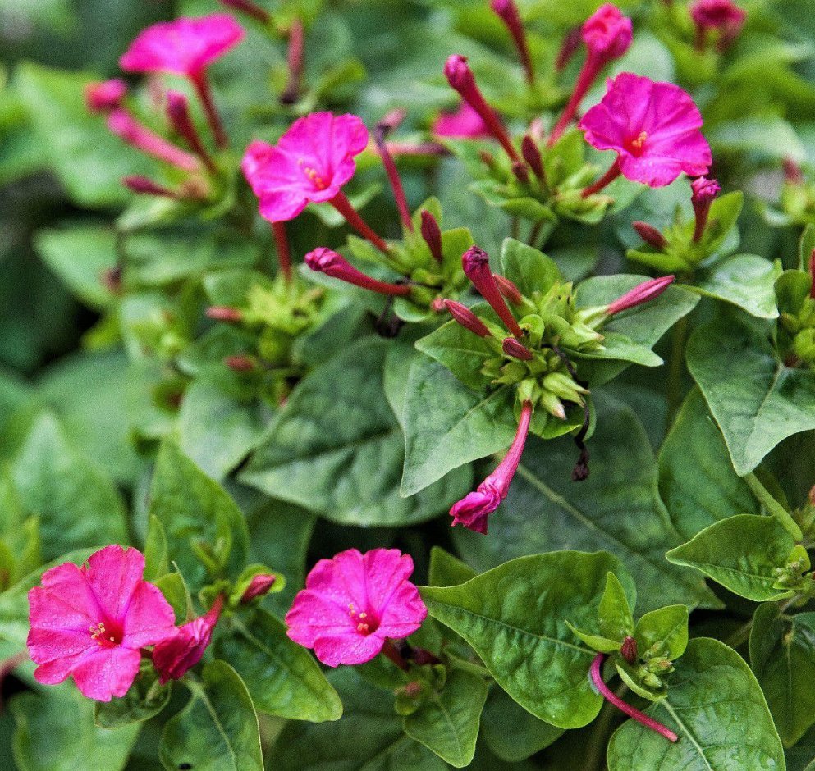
width of the unopened bud at (432, 234) in scene (centimetres)	0.4
the green stem at (773, 506) real width (centimetres)	0.3
the unopened bud at (432, 234) overall length (centimetres)	1.2
gripper opening for the green leaf at (591, 509) (centimetres)	5.0
